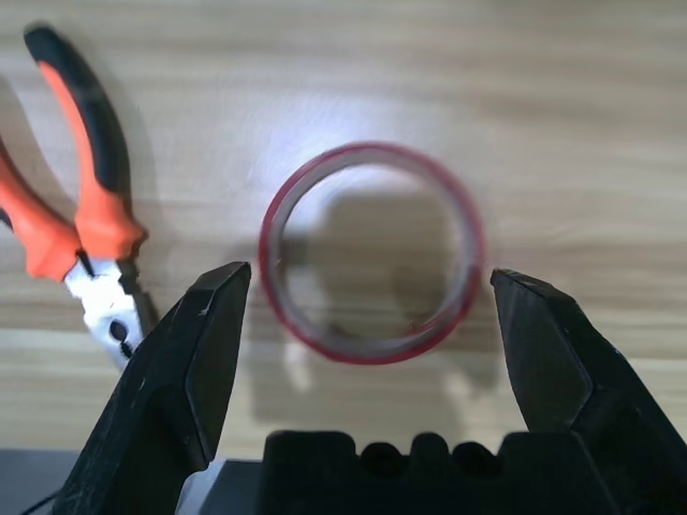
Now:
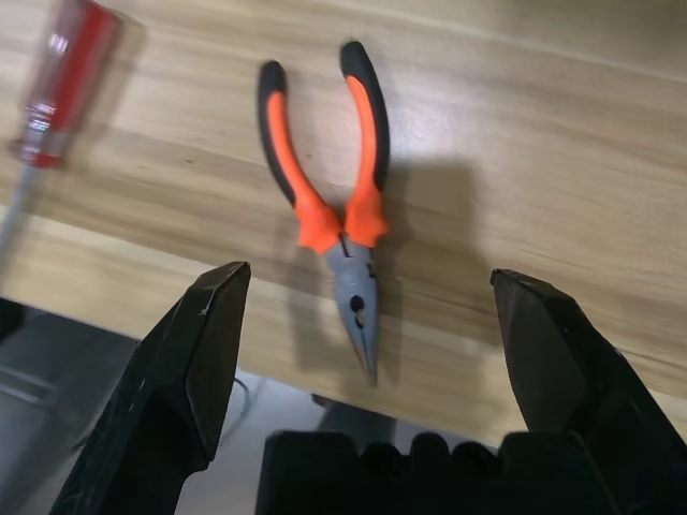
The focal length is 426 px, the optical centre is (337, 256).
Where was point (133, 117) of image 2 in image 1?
out of view
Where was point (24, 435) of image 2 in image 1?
out of view
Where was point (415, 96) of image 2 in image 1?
[139, 78]
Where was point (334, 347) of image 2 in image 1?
hidden
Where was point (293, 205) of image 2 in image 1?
[12, 230]
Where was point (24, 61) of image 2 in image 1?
out of view
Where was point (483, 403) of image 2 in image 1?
[310, 413]
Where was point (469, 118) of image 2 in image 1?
[204, 92]
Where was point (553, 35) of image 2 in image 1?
out of view
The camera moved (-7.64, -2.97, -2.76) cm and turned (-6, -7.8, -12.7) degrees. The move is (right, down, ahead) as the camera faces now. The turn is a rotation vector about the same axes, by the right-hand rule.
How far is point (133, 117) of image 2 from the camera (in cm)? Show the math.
Same point in image 1: out of view, so can't triangulate
Depth ≈ 22.3 cm
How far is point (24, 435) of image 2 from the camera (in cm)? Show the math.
Same point in image 1: out of view, so can't triangulate
Depth ≈ 30.1 cm
